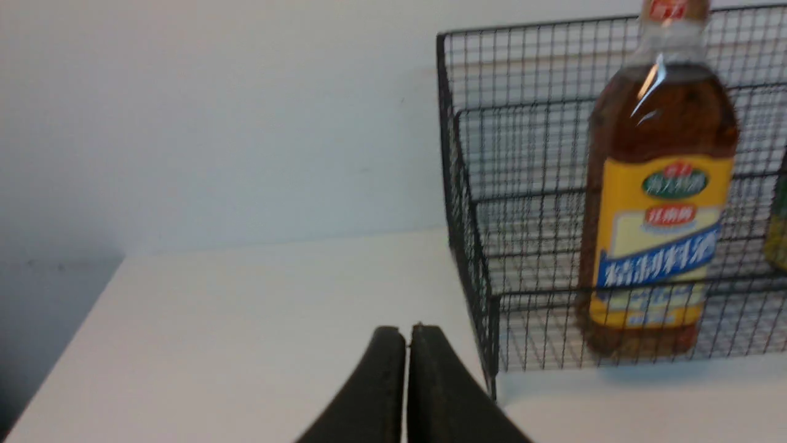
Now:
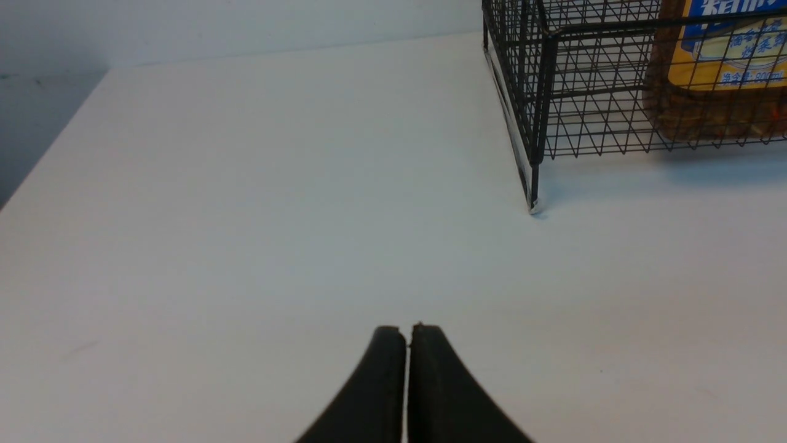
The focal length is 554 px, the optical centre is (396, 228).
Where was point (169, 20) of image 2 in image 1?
[184, 221]
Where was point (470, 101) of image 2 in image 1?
[438, 302]
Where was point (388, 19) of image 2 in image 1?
[370, 220]
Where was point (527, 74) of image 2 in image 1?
[480, 310]
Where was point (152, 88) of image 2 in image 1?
[165, 281]
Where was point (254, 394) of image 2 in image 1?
out of view
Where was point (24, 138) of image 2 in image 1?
[39, 313]
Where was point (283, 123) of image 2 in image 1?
[280, 321]
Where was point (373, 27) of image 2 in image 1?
[357, 226]
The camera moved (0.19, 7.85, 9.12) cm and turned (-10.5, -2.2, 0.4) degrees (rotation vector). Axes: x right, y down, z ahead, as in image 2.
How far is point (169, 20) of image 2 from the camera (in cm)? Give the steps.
Match in image 1: (184, 221)
Lens distortion: small
Without the rotation = (184, 221) rotated by (10.5, 2.2, -0.4) degrees = (204, 120)
Disparity in y = 120 - 20 = 100 px
Pixels from centre = 120 - 228 = -108 px
Depth = (focal length * move down - pixels from centre * move ahead) / disparity = (554 * 7.85 - (-108) * 9.12) / 100 = (4348.9 - (-984.96)) / 100 = 5333.86 / 100 = 53.3 cm
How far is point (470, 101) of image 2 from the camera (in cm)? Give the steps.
Match in image 1: (438, 302)
Lens distortion: small
Without the rotation = (438, 302) rotated by (10.5, 2.2, -0.4) degrees = (459, 200)
Disparity in y = 200 - 101 = 99 px
Pixels from centre = 200 - 228 = -28 px
Depth = (focal length * move down - pixels from centre * move ahead) / disparity = (554 * 7.85 - (-28) * 9.12) / 99 = (4348.9 - (-255.36)) / 99 = 4604.26 / 99 = 46.5 cm
